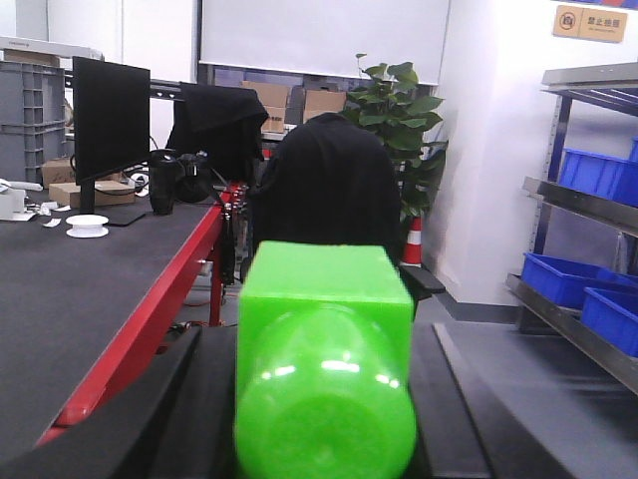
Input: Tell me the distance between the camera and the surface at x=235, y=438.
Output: 8.1 cm
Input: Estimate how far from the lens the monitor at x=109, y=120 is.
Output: 141.9 cm
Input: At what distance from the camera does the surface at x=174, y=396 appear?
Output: 9.0 cm
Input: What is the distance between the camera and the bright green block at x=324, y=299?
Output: 8.9 cm
